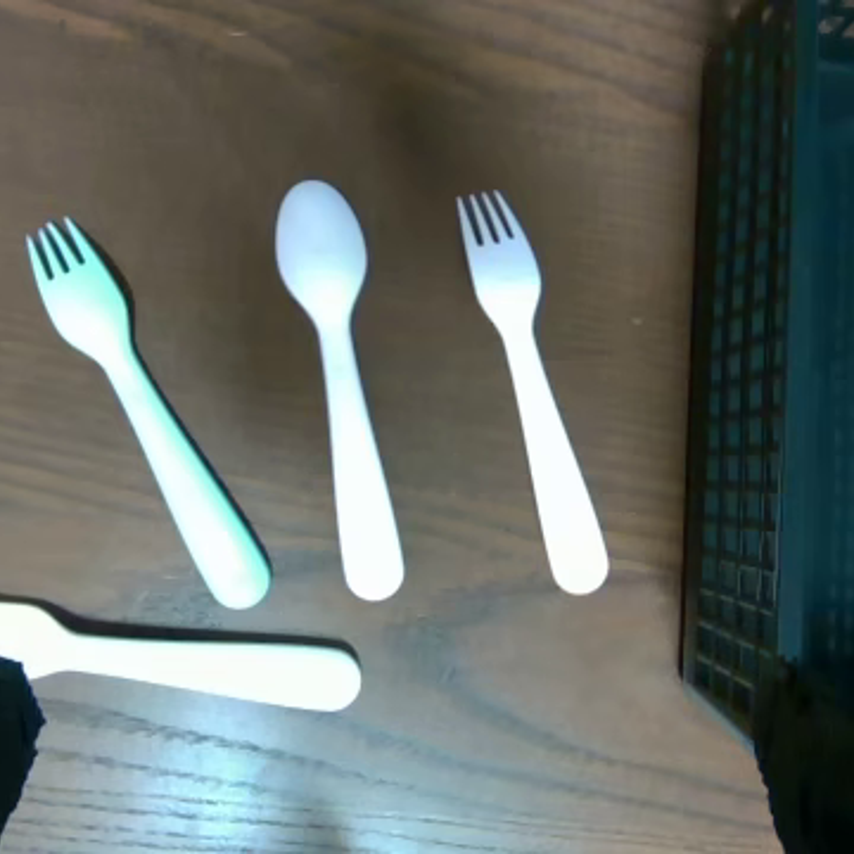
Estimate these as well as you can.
sideways and up-down gripper shift to the spoon at pixel x=319, y=238 ... left: 24 mm and up: 9 mm
sideways and up-down gripper shift to the fork at pixel x=499, y=250 ... right: 44 mm and up: 3 mm
forward distance from fingertips along the approach axis to the fork at pixel x=499, y=250 ... 226 mm
remaining TCP advance to the spoon at pixel x=319, y=238 ... 220 mm
